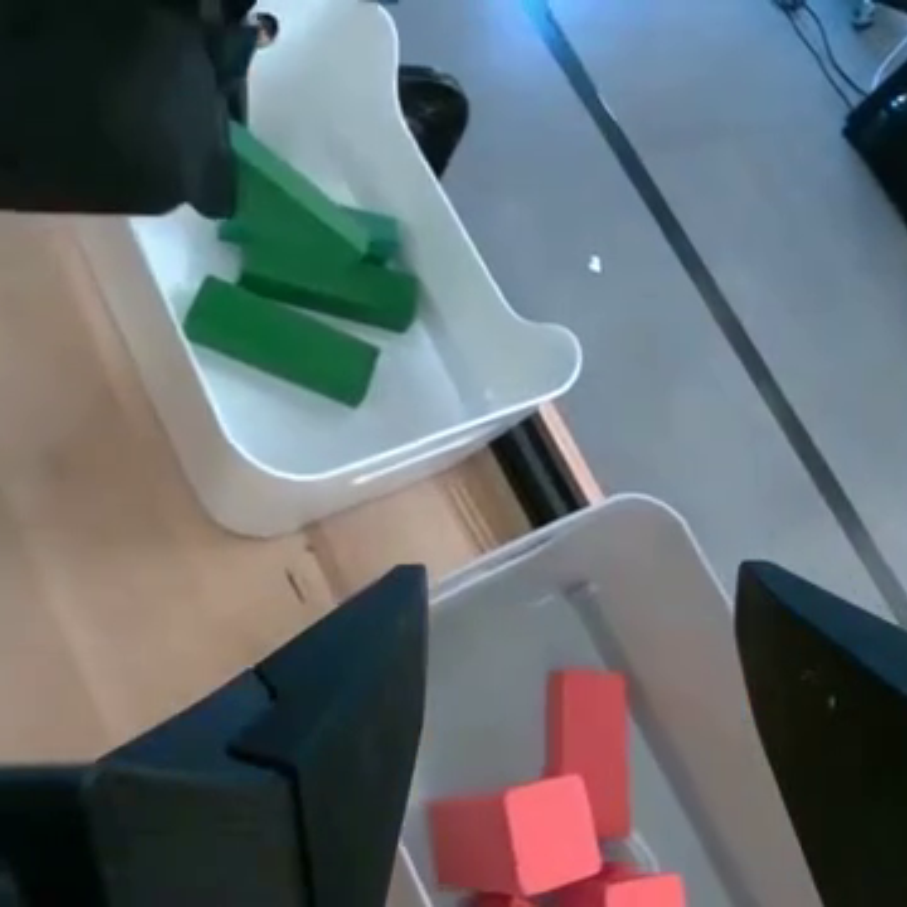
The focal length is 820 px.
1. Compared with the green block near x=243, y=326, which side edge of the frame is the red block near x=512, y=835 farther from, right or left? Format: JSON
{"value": "left"}
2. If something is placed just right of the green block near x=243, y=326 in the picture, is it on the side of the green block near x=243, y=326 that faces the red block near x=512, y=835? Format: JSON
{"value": "yes"}
